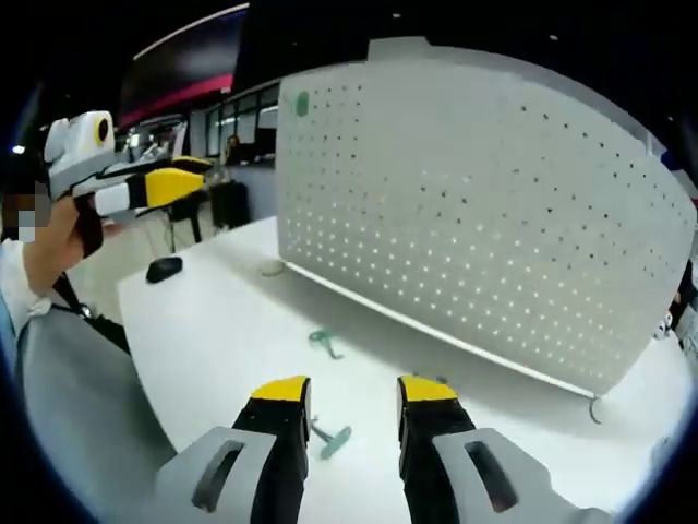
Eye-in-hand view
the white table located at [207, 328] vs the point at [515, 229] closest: the point at [515, 229]
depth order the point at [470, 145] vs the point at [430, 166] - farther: the point at [430, 166]
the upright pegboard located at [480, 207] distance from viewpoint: 22.7 centimetres
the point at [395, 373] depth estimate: 26.9 centimetres
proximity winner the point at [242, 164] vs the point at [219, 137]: the point at [242, 164]
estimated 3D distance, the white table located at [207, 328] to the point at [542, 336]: 48.8 centimetres
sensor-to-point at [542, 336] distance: 22.9 centimetres
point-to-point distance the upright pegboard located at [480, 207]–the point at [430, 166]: 7.5 centimetres
